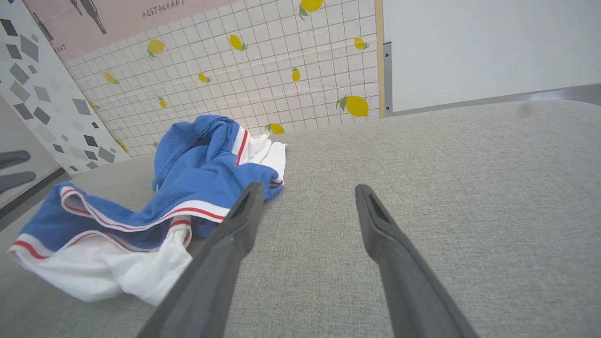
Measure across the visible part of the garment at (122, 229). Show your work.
Actual size ≈ 24.8 cm
Endpoints: (60, 288), (237, 123)
Size in the image = √((237 - 60)² + (288 - 123)²) = 242 px
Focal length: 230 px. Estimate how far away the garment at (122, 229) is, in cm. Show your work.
Depth = focal length · actual size / size in the image = 230 · 24.8 / 242 = 23.6 cm
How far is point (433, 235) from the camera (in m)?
0.187
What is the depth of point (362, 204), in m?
0.097
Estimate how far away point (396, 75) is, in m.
0.965
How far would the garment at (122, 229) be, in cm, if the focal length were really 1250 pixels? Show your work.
Depth = focal length · actual size / size in the image = 1250 · 24.8 / 242 = 128.1 cm
